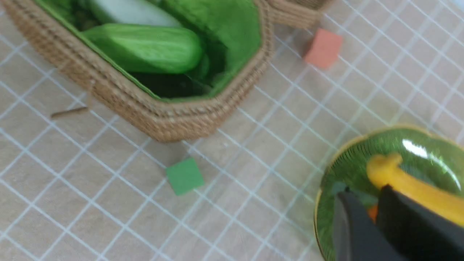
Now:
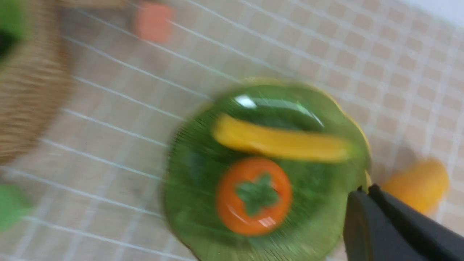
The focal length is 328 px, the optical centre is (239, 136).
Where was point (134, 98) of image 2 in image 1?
[294, 114]
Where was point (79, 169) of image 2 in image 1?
[241, 163]
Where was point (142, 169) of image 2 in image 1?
[290, 177]
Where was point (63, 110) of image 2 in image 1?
[238, 109]
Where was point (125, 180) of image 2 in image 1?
[275, 183]
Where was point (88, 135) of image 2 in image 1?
[253, 136]
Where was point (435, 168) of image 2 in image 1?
out of view
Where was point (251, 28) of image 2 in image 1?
[403, 75]
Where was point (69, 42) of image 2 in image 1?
hidden
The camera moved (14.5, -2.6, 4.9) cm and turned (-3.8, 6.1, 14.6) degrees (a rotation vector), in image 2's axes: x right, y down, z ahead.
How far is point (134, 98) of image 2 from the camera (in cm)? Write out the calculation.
Same point in image 1: (294, 114)
Lens distortion: small
Corrected for the turn = (294, 114) rotated by (3.8, -6.1, -14.6) degrees = (249, 84)
Parallax in x = 249 - 134 = 115 px
Pixels from centre = 249 - 239 = 10 px
Depth = (focal length × move right - pixels from centre × move ahead) / parallax = (328 × 14.5 - 10 × 4.9) / 115 = (4756 - 49) / 115 = 4707 / 115 = 40.9 cm
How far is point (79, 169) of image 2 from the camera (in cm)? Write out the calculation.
Same point in image 1: (241, 163)
Lens distortion: small
Corrected for the turn = (241, 163) rotated by (3.8, -6.1, -14.6) degrees = (210, 145)
Parallax in x = 210 - 79 = 131 px
Pixels from centre = 210 - 239 = -29 px
Depth = (focal length × move right - pixels from centre × move ahead) / parallax = (328 × 14.5 - (-29) × 4.9) / 131 = (4756 - (-142.1)) / 131 = 4898.1 / 131 = 37.4 cm
